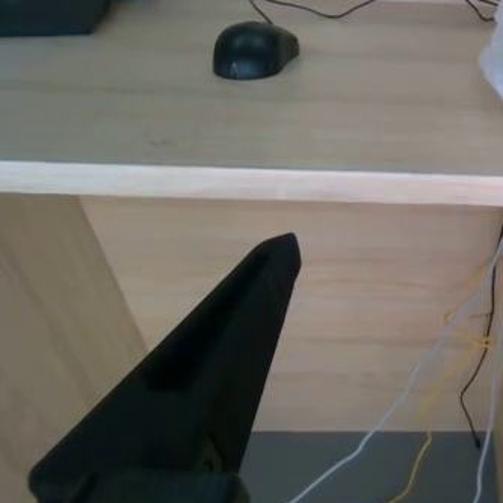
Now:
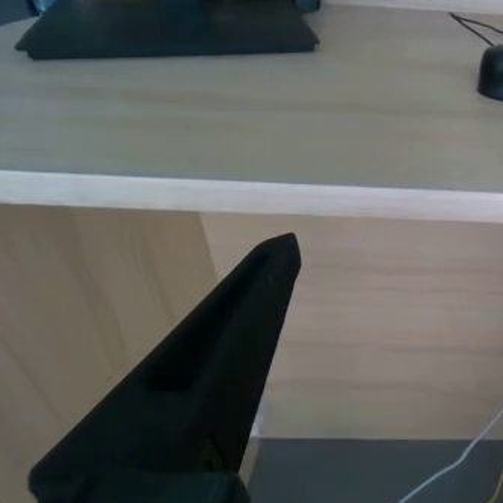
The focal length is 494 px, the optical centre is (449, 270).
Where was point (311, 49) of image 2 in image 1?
[88, 32]
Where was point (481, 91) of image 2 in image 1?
[214, 70]
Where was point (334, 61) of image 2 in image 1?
[106, 43]
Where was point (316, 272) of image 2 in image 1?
[207, 260]
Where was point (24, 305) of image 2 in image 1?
out of view
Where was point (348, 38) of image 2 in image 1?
[145, 22]
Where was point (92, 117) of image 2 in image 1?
out of view
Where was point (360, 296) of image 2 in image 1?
hidden
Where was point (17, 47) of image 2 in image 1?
out of view
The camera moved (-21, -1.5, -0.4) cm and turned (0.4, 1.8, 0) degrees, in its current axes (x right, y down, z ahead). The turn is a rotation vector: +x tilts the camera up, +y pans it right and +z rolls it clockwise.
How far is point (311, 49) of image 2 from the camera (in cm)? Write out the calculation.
In image 1: (88, 32)
Lens distortion: small
With the camera's turn undone = (88, 32) rotated by (-0.4, -1.8, 0) degrees = (65, 31)
Parallax in x = 65 - 311 = -246 px
Pixels from centre = 65 - 449 = -384 px
Depth = (focal length * move right - pixels from centre * move ahead) / parallax = (494 * (-21) - (-384) * (-0.4)) / (-246) = (-10374 - 153.6) / (-246) = -10527.6 / (-246) = 42.8 cm
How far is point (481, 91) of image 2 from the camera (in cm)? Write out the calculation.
In image 1: (214, 70)
Lens distortion: small
With the camera's turn undone = (214, 70) rotated by (-0.4, -1.8, 0) degrees = (195, 71)
Parallax in x = 195 - 481 = -286 px
Pixels from centre = 195 - 449 = -254 px
Depth = (focal length * move right - pixels from centre * move ahead) / parallax = (494 * (-21) - (-254) * (-0.4)) / (-286) = (-10374 - 101.6) / (-286) = -10475.6 / (-286) = 36.6 cm
